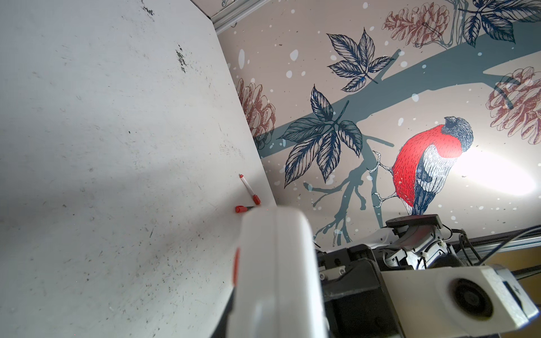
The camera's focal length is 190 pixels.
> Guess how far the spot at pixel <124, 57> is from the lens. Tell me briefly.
The spot at pixel <124, 57> has a depth from the camera of 0.285 m.
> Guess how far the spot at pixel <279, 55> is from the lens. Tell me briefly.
The spot at pixel <279, 55> has a depth from the camera of 0.692 m.
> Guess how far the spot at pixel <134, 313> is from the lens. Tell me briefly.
The spot at pixel <134, 313> has a depth from the camera of 0.202 m.
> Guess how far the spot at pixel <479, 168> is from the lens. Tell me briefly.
The spot at pixel <479, 168> has a depth from the camera of 0.594 m.
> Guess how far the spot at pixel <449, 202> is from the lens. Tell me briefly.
The spot at pixel <449, 202> has a depth from the camera of 0.638 m.
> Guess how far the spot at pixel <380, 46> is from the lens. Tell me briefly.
The spot at pixel <380, 46> has a depth from the camera of 0.602 m.
